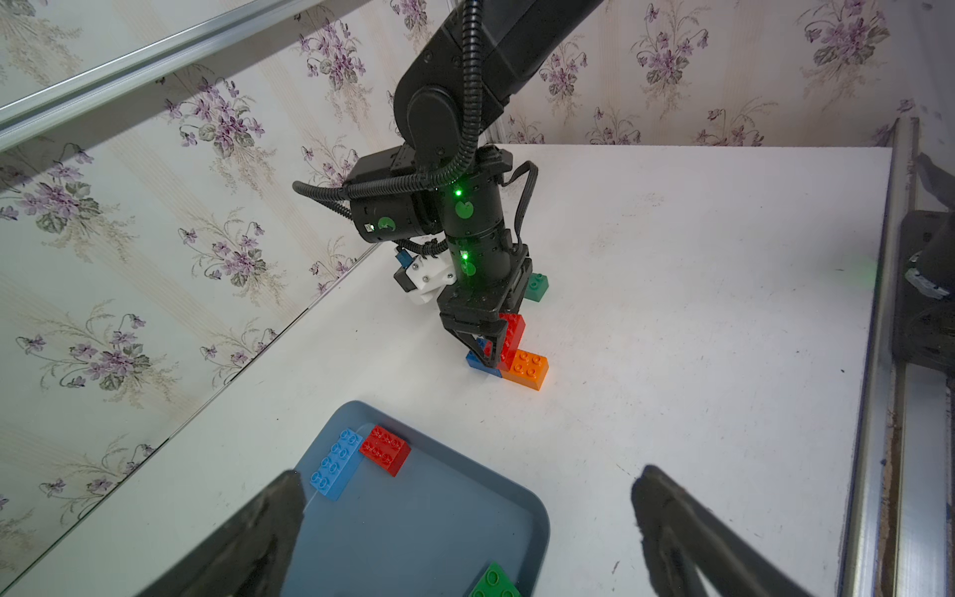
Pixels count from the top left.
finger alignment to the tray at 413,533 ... left 57 millimetres and down 252 millimetres
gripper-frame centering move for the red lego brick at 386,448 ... left 95 millimetres and down 223 millimetres
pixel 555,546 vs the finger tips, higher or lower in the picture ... lower
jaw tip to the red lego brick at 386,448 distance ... 313 millimetres
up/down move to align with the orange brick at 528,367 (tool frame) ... down 155 millimetres
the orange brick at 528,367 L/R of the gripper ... right
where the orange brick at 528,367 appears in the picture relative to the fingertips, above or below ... above
